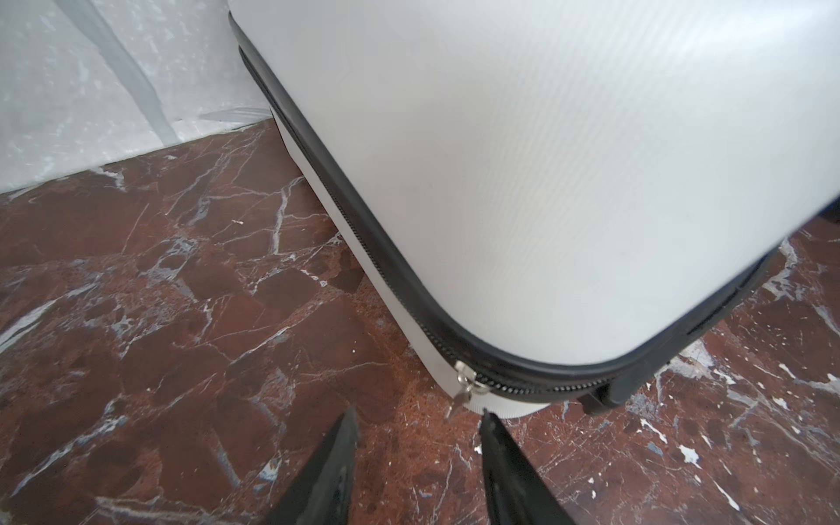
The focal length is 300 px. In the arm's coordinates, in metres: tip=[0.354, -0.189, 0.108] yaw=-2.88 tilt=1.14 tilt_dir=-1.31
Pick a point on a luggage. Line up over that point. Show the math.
Luggage: at (564, 166)
Where the gripper would land: (415, 469)
Gap right in the picture ≈ 0.029 m
Gap up in the picture ≈ 0.030 m
Picture right, in the arm's axes = (cos(yaw), sin(yaw)) = (cos(-2.88), sin(-2.88)) = (-0.966, -0.259)
Picture up, in the arm's axes = (-sin(yaw), cos(yaw)) = (0.259, -0.966)
Move = gap right · picture right + gap up · picture up = 0.029 · (-0.966, -0.259) + 0.030 · (0.259, -0.966) = (-0.020, -0.036) m
Target = tip + move = (0.354, -0.189) + (-0.020, -0.036) = (0.334, -0.225) m
Length of the move = √((-0.020)² + (-0.036)²) = 0.041 m
Lined up to begin with (within 0.02 m)? 0.041 ≥ 0.02, so no
